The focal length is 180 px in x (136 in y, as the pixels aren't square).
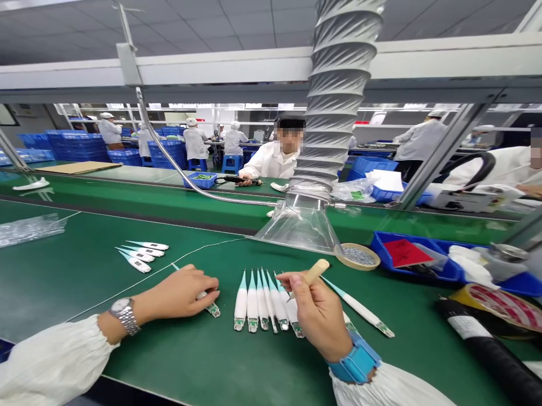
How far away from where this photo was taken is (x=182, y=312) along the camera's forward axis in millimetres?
227

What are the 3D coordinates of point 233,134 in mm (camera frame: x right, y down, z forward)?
(-734, -1735, 3291)

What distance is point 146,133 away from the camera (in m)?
3.26

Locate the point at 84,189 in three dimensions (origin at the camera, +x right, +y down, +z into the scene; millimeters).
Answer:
(-918, -92, 707)

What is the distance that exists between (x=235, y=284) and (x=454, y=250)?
453 mm

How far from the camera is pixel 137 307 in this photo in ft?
0.67

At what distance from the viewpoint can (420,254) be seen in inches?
16.45

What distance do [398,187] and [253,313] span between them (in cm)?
100.3

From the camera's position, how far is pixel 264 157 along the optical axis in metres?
1.13

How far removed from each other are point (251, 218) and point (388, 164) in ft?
11.71

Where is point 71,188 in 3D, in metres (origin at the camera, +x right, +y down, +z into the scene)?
(-1.008, -0.102, 0.711)

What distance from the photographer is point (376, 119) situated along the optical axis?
4.08 meters

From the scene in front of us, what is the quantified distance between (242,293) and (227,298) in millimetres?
29

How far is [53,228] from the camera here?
0.39 metres

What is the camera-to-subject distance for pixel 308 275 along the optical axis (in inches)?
9.20

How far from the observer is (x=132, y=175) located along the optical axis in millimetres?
944

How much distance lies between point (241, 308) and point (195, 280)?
0.329 feet

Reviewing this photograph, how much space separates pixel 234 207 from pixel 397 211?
67.3cm
